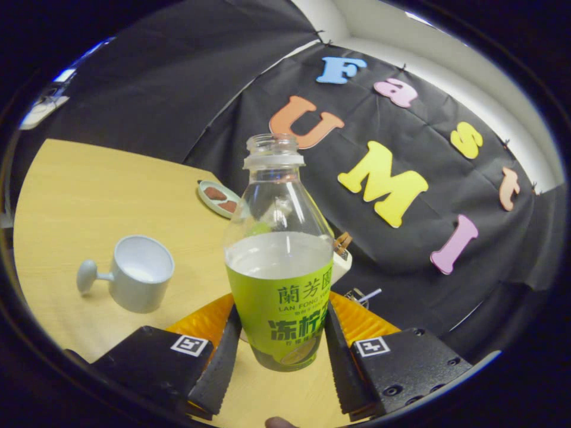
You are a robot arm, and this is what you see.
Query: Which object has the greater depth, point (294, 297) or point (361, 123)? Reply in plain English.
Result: My answer is point (361, 123).
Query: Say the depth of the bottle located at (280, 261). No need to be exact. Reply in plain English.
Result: Approximately 0.09 m.
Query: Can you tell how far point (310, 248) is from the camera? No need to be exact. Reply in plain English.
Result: Its depth is about 0.09 m.
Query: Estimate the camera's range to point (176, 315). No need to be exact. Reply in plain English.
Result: 0.21 m or so.
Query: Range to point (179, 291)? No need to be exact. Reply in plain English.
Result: 0.26 m from the camera.
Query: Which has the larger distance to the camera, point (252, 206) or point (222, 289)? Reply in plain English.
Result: Point (222, 289) is the farther one.
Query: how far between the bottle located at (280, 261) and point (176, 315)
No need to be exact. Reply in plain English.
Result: About 0.25 m, straight-line.
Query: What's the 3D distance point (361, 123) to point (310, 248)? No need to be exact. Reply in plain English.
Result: Around 0.84 m.
